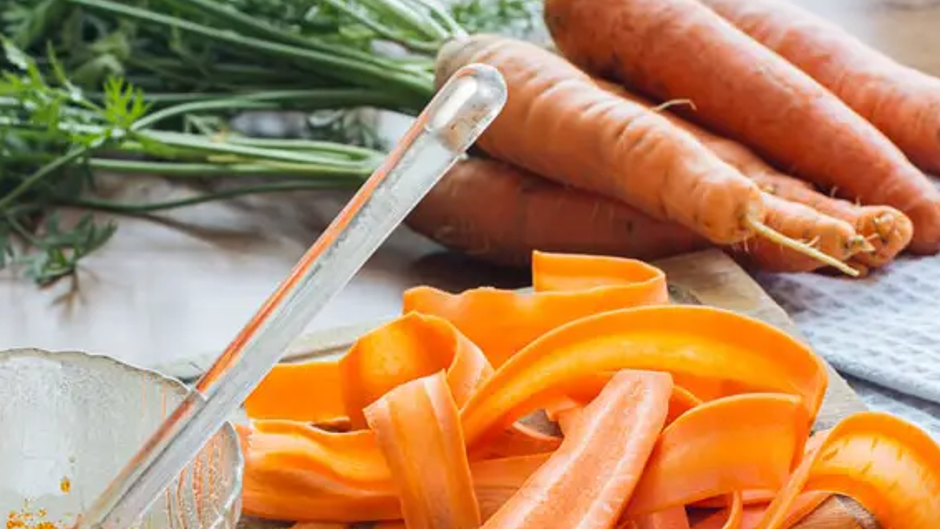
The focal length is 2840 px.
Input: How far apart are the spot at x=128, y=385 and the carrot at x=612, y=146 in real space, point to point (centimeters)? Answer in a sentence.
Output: The segment joining the spot at x=128, y=385 and the carrot at x=612, y=146 has a length of 24.3 centimetres.
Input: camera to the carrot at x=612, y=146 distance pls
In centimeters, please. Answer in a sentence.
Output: Measured from the camera, the carrot at x=612, y=146 is 92.2 centimetres away.
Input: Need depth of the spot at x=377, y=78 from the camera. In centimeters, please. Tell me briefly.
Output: The spot at x=377, y=78 sits 100.9 centimetres from the camera.
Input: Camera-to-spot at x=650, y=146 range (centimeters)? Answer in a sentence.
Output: The image puts the spot at x=650, y=146 at a depth of 90.9 centimetres.
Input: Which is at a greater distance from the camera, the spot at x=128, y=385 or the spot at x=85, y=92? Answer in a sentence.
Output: Ranking the spot at x=128, y=385 and the spot at x=85, y=92 by depth, the farther comes out as the spot at x=85, y=92.
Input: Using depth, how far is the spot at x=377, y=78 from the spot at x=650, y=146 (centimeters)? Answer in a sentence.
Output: The estimated distance from the spot at x=650, y=146 to the spot at x=377, y=78 is 14.0 centimetres.
